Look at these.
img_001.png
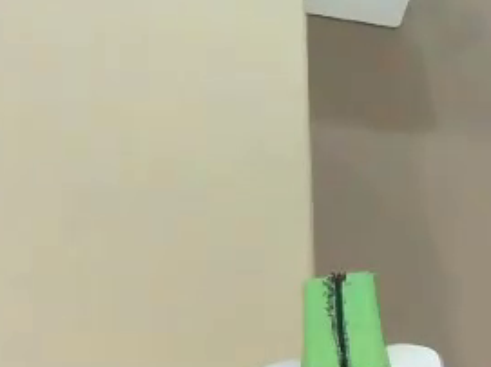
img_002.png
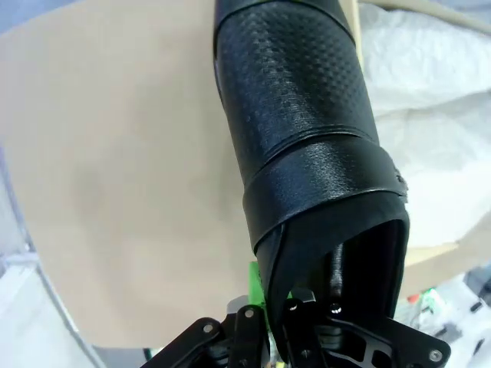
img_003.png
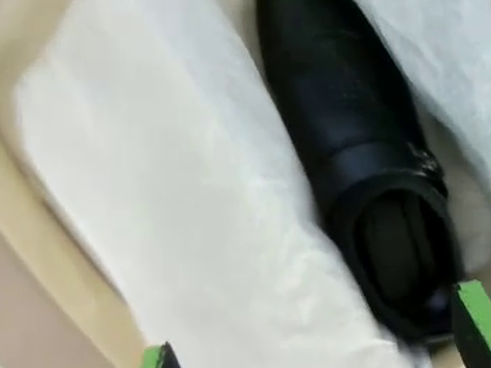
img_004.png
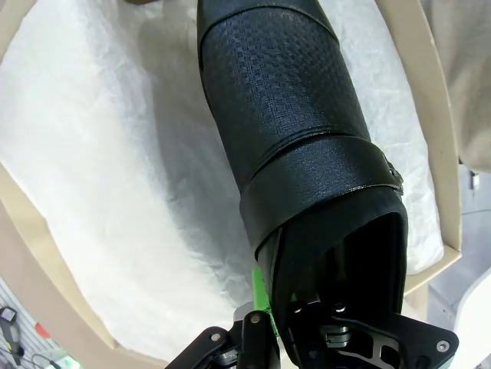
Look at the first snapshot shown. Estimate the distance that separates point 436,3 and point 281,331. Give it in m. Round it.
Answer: 0.54m
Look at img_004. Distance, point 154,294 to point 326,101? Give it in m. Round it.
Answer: 0.20m
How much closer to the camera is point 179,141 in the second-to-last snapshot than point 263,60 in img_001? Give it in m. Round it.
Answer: 0.08m
